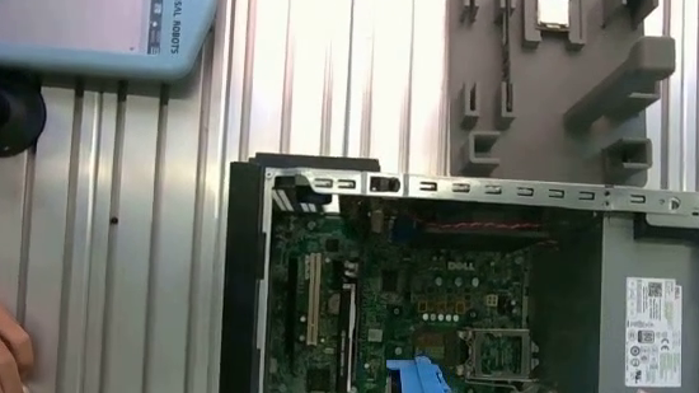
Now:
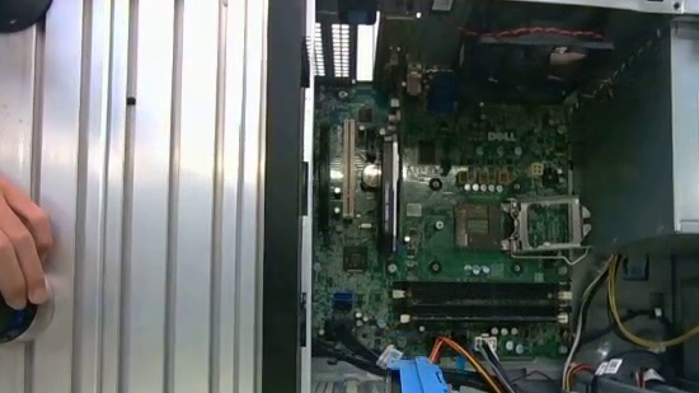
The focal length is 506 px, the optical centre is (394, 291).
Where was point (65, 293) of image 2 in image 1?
out of view
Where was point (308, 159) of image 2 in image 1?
[260, 345]
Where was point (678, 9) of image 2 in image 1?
[607, 206]
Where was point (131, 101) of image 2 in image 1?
[114, 220]
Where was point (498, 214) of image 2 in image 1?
[455, 340]
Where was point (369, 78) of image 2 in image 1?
[336, 211]
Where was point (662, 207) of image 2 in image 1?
[591, 377]
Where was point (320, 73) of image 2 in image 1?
[290, 208]
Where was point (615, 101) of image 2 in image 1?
[561, 255]
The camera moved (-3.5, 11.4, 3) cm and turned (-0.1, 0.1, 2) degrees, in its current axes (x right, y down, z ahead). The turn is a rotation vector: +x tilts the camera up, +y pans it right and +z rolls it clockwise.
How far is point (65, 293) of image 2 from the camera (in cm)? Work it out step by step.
Match in image 1: out of view, so can't triangulate
Depth by eye ~ 44.1 cm
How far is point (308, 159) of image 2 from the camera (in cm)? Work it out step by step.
Match in image 1: (260, 345)
Lens distortion: small
Corrected for the turn = (260, 345) rotated by (0.1, -0.1, -2) degrees = (261, 349)
Shift in y = 349 - 159 = 190 px
Pixels from centre = 349 - 291 = 58 px
Depth = (focal length * move down - pixels from centre * move ahead) / shift = (506 * 11.4 - 58 * 3) / 190 = (5768.4 - 174) / 190 = 5594.4 / 190 = 29.4 cm
